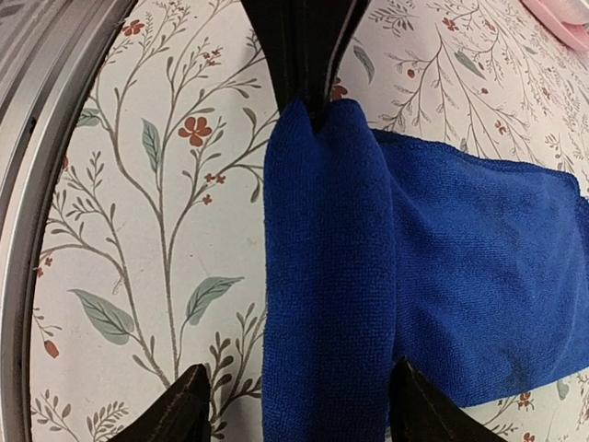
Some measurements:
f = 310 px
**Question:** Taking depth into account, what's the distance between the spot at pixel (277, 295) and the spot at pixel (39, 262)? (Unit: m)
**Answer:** The distance is about 0.110m.

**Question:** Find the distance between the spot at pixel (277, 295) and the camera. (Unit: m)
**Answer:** I'd estimate 0.097m.

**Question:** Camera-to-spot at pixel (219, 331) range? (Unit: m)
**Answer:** Estimated at 0.118m.

